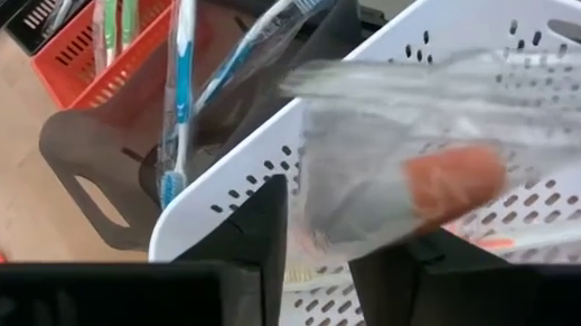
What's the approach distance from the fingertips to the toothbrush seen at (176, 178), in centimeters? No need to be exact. About 11 cm.
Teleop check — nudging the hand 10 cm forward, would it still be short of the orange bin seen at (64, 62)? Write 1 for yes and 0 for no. 1
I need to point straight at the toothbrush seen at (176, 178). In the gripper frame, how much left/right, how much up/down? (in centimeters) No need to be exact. It's 8 cm to the left and 6 cm down in the gripper's frame.
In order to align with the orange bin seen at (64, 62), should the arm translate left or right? left
